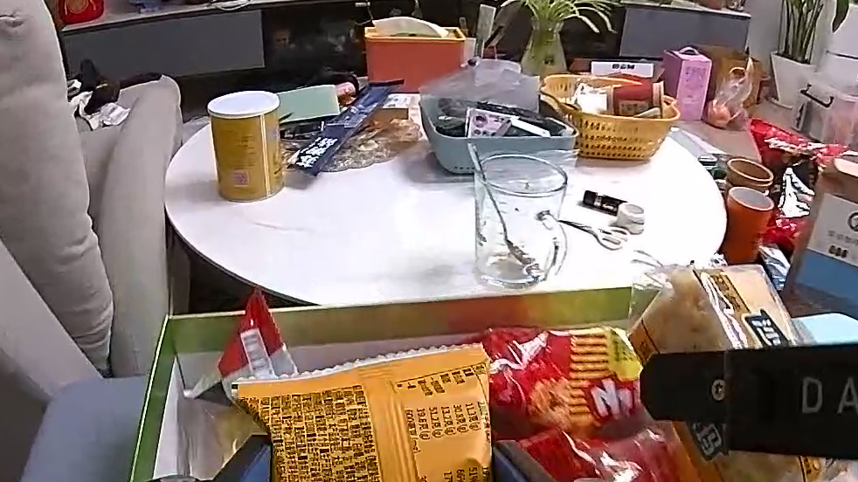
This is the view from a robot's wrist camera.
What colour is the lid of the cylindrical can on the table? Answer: The lid of the can is white.
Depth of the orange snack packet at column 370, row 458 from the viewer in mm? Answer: 138
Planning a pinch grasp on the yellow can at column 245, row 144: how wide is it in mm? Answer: 81
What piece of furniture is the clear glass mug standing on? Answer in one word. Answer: Table
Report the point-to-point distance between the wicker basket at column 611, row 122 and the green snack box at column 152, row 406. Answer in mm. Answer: 743
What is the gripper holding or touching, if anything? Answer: The gripper is holding an orange-yellow snack packet.
